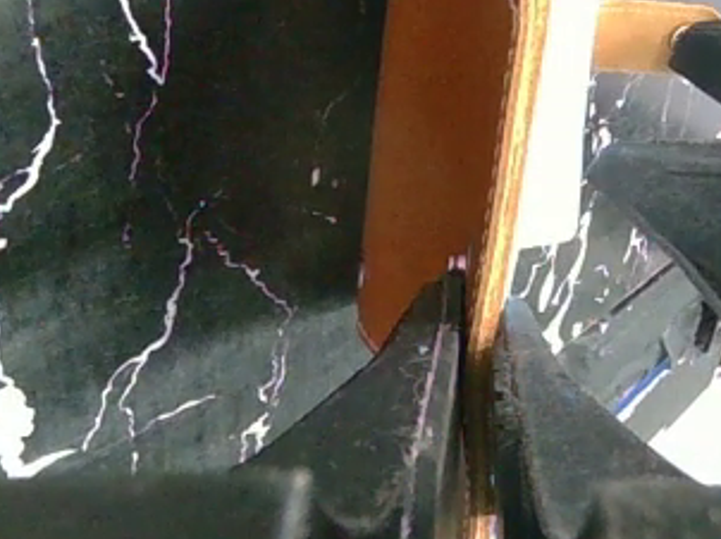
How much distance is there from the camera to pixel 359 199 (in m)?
0.205

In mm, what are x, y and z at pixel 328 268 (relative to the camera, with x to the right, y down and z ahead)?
(-7, -1, 208)

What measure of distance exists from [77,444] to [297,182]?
0.062 meters

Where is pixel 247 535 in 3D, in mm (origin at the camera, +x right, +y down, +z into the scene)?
(-4, 10, 35)

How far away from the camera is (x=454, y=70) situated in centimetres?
14.3

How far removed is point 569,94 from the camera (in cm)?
22.0

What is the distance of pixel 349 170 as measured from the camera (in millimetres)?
198

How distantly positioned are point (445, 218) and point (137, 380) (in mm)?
67

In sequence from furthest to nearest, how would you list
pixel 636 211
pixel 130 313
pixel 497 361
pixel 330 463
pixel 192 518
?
pixel 636 211 > pixel 130 313 > pixel 497 361 > pixel 330 463 > pixel 192 518

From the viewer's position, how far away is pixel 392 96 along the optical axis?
0.582 ft

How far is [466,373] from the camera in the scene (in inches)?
4.87

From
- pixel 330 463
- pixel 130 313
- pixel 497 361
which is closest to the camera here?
pixel 330 463

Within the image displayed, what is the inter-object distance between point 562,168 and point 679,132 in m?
0.128

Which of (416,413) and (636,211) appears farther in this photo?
(636,211)

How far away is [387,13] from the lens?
0.178 metres

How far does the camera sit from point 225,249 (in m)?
0.181

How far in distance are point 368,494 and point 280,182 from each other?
0.386 feet

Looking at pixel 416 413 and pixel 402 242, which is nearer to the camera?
pixel 416 413

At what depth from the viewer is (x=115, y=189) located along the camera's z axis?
0.510 ft

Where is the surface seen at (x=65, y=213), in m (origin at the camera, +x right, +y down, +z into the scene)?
(-0.045, -0.009, 0.151)

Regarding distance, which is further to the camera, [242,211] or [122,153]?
[242,211]

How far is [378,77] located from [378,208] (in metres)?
0.027

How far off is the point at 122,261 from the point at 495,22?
7.7cm
